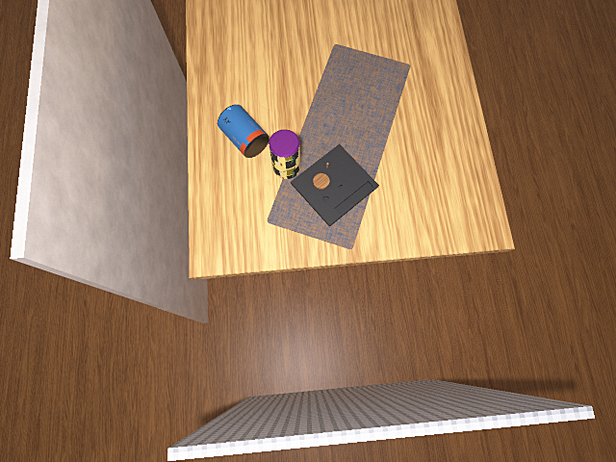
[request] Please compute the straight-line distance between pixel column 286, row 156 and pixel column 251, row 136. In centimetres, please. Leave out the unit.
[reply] 11.9
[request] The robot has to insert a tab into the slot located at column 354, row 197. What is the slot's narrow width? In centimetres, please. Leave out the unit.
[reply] 1.9
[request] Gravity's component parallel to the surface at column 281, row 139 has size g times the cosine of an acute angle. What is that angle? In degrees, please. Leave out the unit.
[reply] 90
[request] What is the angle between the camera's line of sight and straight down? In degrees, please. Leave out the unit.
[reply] 17
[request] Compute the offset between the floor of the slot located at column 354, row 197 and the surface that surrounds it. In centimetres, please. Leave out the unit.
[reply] 0.6
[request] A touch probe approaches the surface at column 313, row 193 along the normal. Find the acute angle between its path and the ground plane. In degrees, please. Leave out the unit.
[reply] 89
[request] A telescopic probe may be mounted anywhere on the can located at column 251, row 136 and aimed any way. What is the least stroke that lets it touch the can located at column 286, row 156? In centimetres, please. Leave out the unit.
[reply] 3.5
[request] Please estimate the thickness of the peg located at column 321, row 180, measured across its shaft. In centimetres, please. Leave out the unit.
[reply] 3.8
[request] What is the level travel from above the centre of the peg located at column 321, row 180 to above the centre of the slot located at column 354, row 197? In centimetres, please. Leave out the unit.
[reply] 8.5
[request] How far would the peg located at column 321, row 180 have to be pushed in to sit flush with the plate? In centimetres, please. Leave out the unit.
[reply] 0.7
